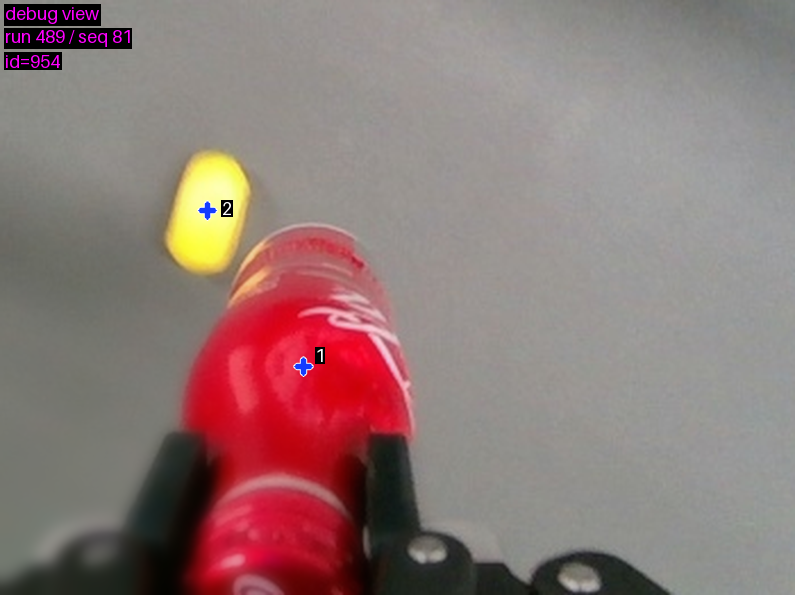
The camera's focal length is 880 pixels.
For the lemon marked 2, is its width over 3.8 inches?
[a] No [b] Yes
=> a
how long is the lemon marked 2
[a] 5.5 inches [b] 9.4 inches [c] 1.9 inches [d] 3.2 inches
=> d
